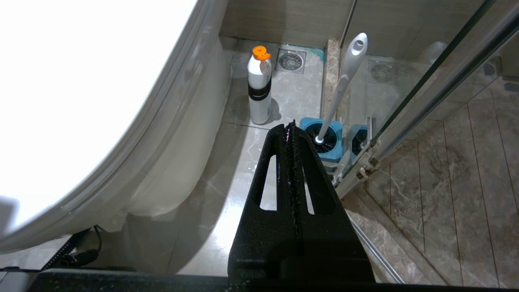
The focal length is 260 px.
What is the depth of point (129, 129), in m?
0.304
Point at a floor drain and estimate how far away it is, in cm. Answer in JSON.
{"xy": [290, 59], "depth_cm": 90.4}
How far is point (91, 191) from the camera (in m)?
0.303
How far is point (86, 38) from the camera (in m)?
0.350
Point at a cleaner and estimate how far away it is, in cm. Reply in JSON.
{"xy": [260, 65], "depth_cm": 58.1}
